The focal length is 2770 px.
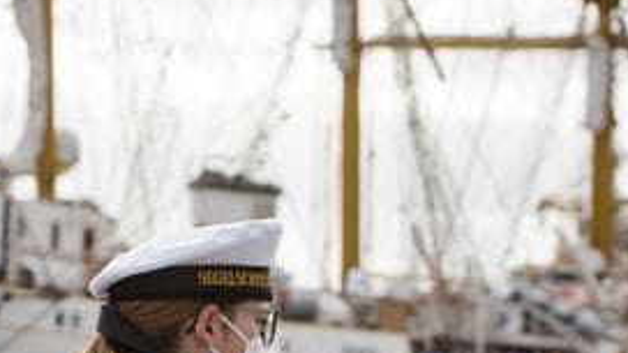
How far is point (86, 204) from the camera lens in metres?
49.6

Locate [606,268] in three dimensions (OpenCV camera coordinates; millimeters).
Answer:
(7568, 2391, 72198)

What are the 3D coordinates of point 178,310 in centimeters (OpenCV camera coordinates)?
(-21, 21, 436)

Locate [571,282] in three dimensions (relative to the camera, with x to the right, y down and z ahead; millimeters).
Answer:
(6989, 2882, 75630)

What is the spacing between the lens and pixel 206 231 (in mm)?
4355

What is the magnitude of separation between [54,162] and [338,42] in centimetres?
1242

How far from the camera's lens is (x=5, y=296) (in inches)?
1829

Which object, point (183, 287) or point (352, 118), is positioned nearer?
point (183, 287)

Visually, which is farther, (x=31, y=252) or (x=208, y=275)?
(x=31, y=252)

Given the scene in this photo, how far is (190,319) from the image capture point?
4365 millimetres

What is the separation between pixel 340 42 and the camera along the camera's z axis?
60654 mm

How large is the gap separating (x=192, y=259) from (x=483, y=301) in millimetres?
59493

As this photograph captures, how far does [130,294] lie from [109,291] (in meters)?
0.04

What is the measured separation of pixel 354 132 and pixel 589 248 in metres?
13.4

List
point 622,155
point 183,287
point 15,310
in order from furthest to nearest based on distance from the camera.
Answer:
point 622,155
point 15,310
point 183,287

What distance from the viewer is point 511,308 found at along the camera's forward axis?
66.6 m

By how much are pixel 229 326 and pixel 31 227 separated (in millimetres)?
44506

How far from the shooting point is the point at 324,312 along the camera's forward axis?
55724 millimetres

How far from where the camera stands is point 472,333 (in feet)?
208

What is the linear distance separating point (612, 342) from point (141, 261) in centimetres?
5980

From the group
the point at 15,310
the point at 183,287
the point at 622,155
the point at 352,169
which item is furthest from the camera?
the point at 622,155

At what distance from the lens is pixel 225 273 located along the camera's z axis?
14.4 ft
